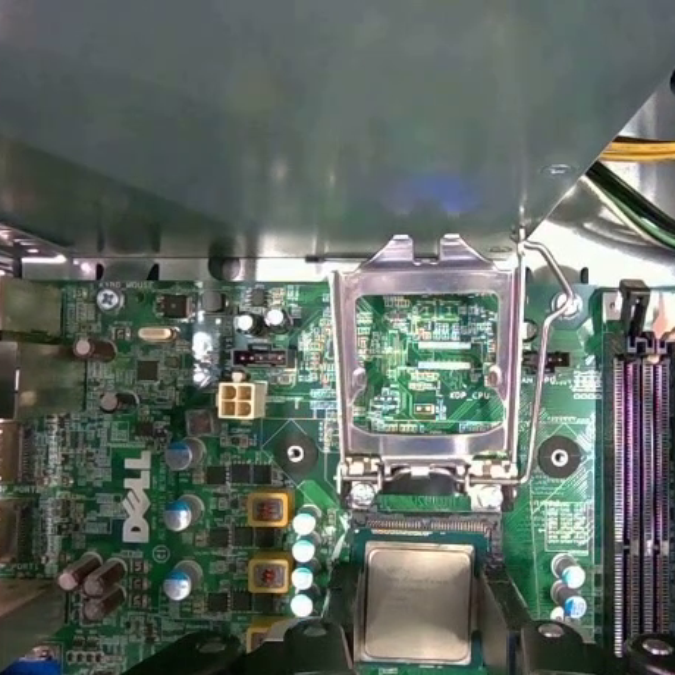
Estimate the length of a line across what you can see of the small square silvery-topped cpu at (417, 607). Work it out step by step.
Real size ≈ 3.2 cm
Opposite edges: (415, 663), (421, 547)
Apparent size = sqrt((421 - 415)^2 + (663 - 547)^2) = 116 px
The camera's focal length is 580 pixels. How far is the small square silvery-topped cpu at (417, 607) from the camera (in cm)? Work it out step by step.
Distance = focal length * real size / apparent size = 580 * 3.2 / 116 = 16.0 cm
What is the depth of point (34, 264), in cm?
17.9
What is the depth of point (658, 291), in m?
0.15
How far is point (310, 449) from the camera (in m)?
0.17
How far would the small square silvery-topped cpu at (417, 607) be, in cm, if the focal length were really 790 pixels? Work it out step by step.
Distance = focal length * real size / apparent size = 790 * 3.2 / 116 = 21.8 cm
